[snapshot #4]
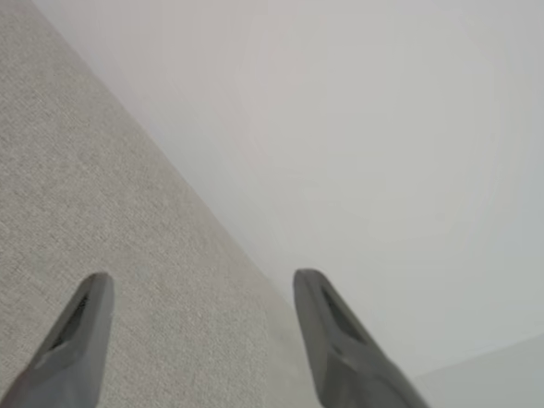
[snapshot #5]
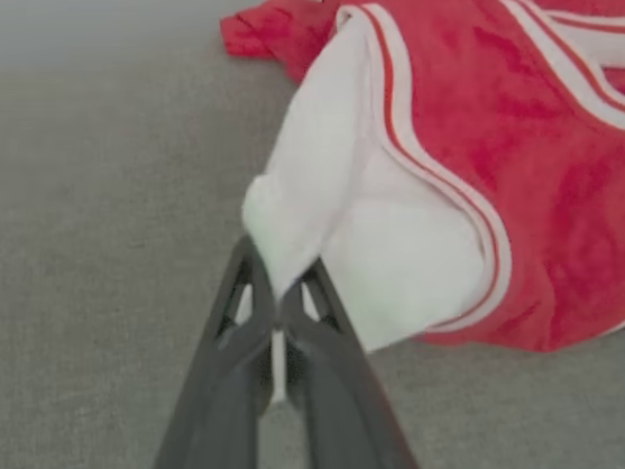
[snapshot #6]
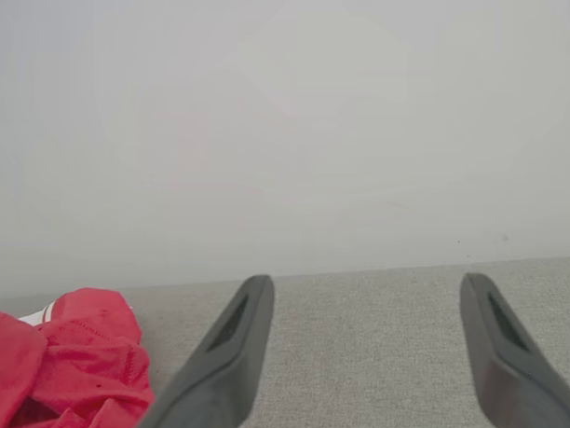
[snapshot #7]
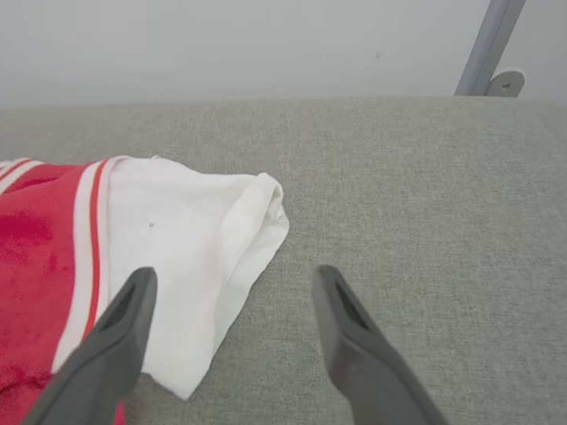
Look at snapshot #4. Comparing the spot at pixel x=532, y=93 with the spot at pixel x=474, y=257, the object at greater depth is the spot at pixel x=474, y=257.
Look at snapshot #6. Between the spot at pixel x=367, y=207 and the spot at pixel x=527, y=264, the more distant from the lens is the spot at pixel x=367, y=207.
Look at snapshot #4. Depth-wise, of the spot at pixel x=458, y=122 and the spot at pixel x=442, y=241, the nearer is the spot at pixel x=458, y=122.
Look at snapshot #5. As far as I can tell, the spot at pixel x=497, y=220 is 20.4 centimeters from the camera.
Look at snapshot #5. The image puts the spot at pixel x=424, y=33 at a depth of 22.2 centimeters.
